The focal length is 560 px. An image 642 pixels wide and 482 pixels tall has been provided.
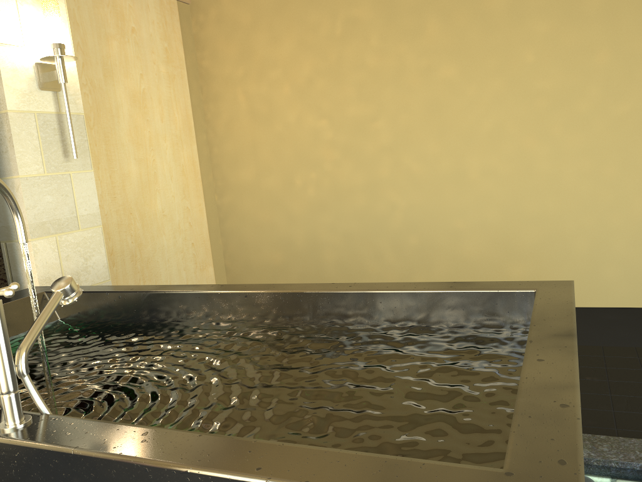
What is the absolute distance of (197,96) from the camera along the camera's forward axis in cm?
454

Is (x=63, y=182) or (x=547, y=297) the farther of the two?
(x=63, y=182)

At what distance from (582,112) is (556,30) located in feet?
1.76

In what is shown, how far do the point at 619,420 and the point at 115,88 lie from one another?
11.2 feet

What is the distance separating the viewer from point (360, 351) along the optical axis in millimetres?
1493

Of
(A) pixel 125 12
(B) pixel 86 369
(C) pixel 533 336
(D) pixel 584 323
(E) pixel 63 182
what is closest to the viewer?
(C) pixel 533 336

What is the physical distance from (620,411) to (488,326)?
116cm

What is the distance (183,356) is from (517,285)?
0.98 meters

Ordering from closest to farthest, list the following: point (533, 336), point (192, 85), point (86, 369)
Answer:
point (533, 336) < point (86, 369) < point (192, 85)

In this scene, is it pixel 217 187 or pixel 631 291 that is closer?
pixel 631 291

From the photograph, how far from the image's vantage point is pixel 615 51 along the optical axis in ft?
11.1

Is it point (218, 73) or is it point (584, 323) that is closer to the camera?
point (584, 323)

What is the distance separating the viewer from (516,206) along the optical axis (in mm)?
3752

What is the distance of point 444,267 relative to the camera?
4.02m

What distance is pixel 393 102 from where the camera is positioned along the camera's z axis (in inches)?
156

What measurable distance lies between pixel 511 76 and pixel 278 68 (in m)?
1.72

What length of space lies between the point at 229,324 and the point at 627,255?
2795mm

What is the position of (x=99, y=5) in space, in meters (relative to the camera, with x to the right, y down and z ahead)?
(-1.43, -1.47, 3.61)

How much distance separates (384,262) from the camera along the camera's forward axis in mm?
4197

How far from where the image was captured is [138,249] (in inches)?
151

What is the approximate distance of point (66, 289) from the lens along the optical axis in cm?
114

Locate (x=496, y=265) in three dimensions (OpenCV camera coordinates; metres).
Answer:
(1.22, 0.23, 3.87)

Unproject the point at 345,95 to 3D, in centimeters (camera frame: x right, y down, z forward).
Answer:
(18, -101, 410)
